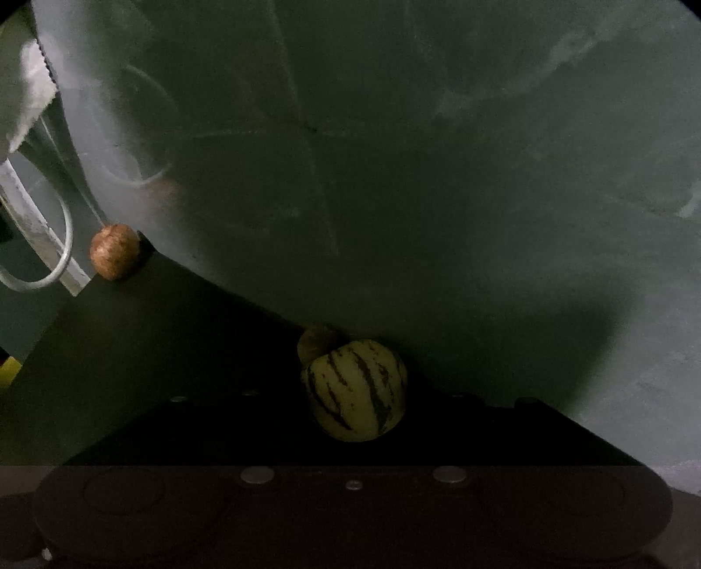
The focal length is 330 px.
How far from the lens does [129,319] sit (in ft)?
0.861

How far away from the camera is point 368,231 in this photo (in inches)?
4.68

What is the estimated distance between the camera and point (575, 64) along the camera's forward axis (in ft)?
0.136

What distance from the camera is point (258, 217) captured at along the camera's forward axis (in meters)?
0.154

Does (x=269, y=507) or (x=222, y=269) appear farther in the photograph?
(x=222, y=269)

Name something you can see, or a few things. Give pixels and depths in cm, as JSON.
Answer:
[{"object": "small yellow fruit", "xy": [314, 344], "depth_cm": 18.6}, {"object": "yellow striped melon", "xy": [356, 390], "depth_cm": 12.5}]

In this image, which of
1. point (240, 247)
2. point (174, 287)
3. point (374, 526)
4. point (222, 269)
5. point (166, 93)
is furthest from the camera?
point (174, 287)

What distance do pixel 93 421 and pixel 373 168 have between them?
0.935 ft

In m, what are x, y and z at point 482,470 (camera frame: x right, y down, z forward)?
(0.025, 0.033, 0.054)

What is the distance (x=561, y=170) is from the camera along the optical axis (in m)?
0.062

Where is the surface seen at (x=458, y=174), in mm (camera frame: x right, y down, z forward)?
(28, -34, 81)

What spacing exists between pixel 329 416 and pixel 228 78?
13.7 centimetres

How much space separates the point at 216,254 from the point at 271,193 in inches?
4.34

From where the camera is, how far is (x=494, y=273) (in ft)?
0.324

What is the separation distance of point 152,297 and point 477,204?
30.2 centimetres

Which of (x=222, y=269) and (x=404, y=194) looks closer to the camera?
(x=404, y=194)

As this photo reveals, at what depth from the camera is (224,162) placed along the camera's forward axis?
0.438 ft

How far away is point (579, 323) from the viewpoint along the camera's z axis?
90mm
